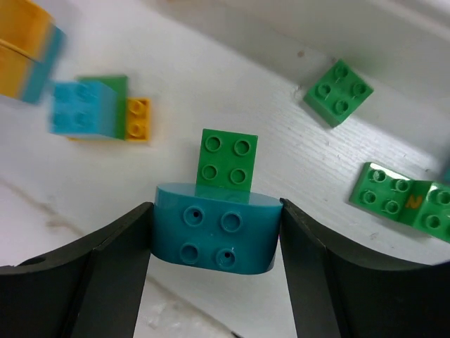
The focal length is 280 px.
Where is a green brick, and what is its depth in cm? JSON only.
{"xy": [227, 153], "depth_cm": 15.5}
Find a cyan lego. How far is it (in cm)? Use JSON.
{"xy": [211, 228], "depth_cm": 11.5}
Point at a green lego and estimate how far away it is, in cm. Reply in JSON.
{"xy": [338, 94], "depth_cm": 18.5}
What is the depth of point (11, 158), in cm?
22.9
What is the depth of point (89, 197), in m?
0.221
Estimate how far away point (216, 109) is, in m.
0.212
